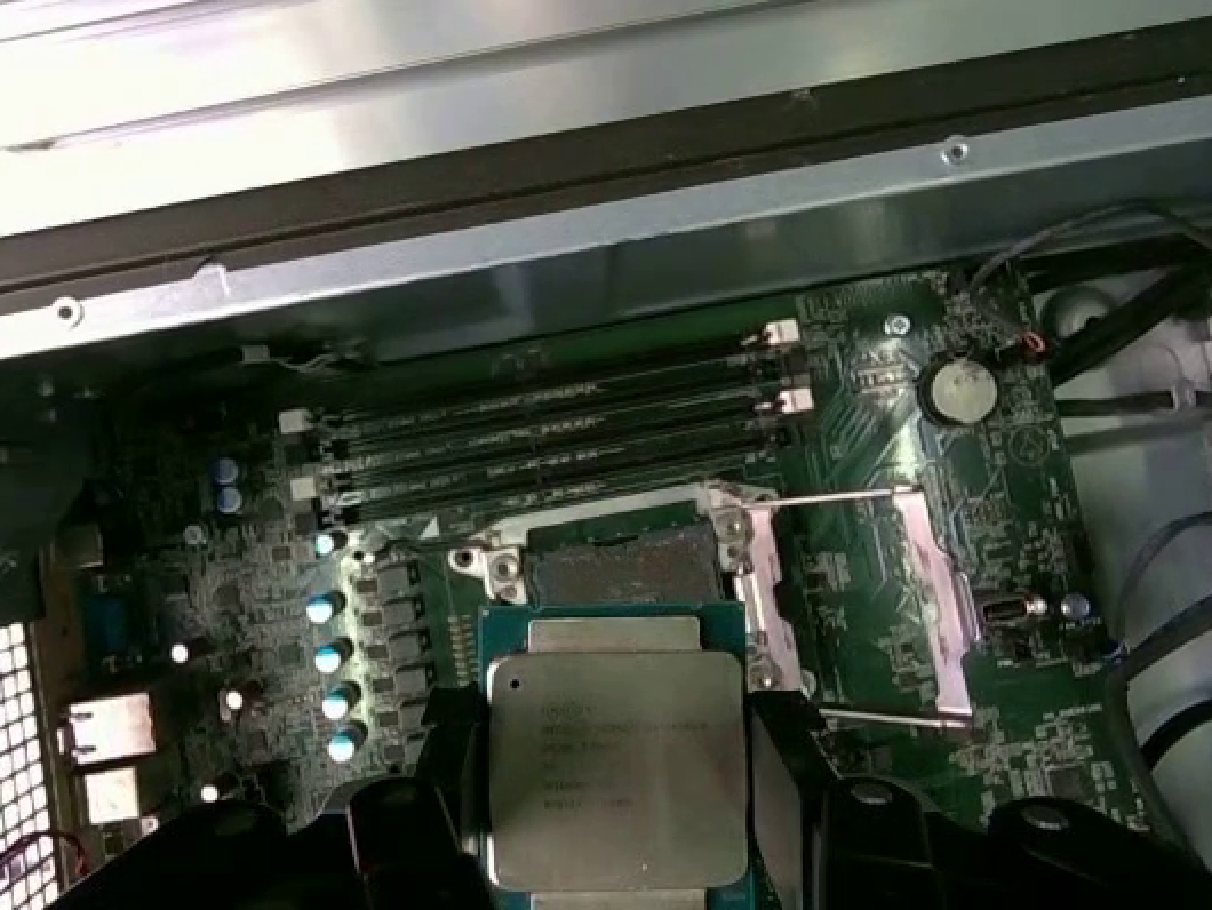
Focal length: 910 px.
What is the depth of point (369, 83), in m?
0.313
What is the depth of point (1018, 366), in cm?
28.2
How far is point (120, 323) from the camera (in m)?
0.137
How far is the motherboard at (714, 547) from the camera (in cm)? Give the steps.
Physical size ≈ 29.6 cm
Opposite edges: (108, 547), (1082, 547)
Apparent size = 1082 - 108 = 974 px
Depth = focal length · physical size / apparent size = 910 · 29.6 / 974 = 27.7 cm
